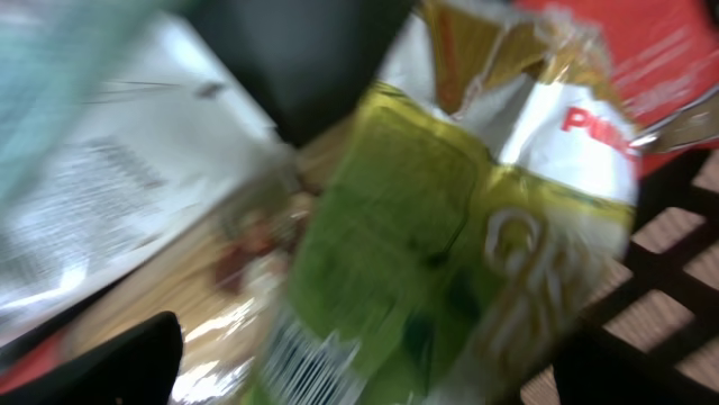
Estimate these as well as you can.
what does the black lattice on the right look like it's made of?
It looks like it's made of plastic.

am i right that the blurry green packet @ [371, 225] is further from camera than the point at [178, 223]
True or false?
false

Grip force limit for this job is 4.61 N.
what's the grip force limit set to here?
The grip force limit is 4.61 N.

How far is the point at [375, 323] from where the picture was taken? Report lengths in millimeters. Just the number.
87

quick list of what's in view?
several blurry packets, black lattice, dark gripper tips

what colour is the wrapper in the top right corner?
mostly red

